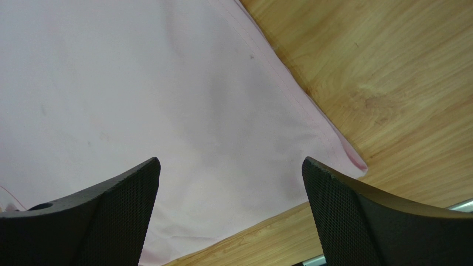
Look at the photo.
What forward advance puts the fingertips level with the pink cloth at x=140, y=79? -> about 12.7 centimeters
Am I to the right of the pink cloth at x=140, y=79, meaning I should slide left? Answer yes or no. -> yes
